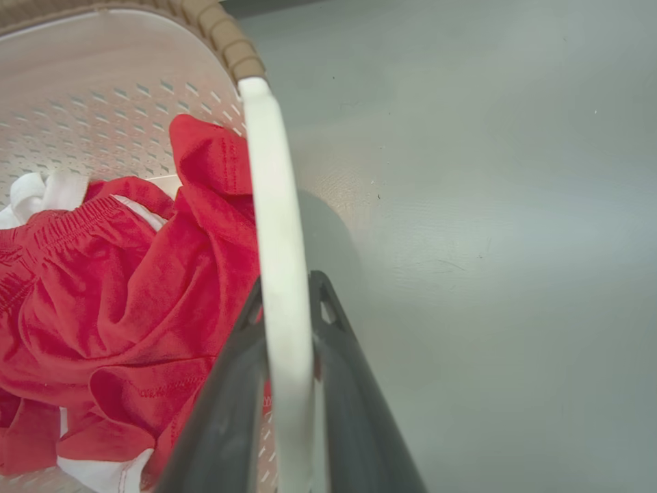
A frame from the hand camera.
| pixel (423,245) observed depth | 22.6 cm. |
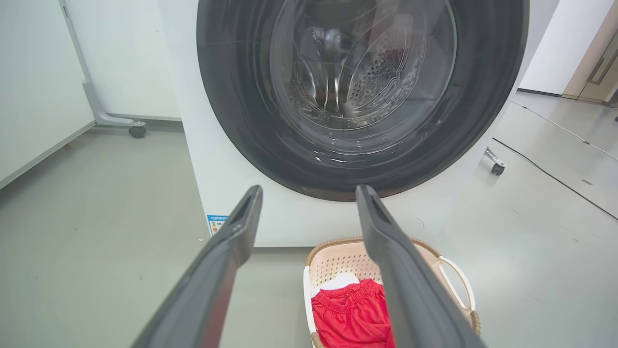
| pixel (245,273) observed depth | 58.0 cm. |
